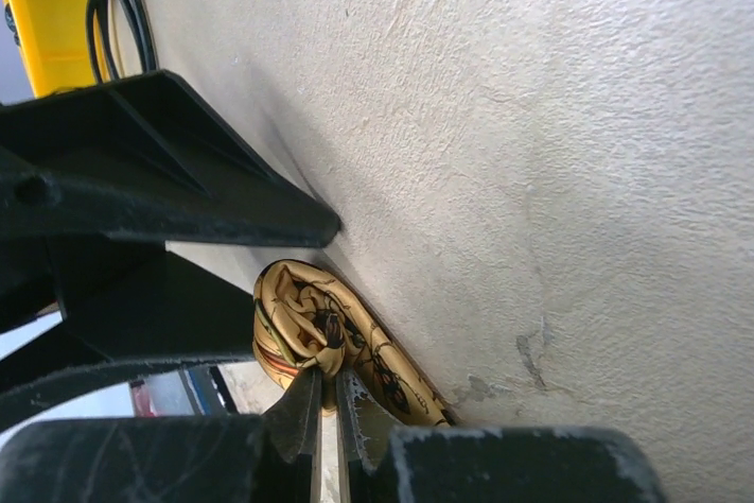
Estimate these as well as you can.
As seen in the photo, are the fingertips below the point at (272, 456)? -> no
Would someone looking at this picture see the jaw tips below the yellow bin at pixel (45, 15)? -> yes
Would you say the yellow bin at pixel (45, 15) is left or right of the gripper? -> left
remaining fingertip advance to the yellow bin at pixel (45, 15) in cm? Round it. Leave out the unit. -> 34
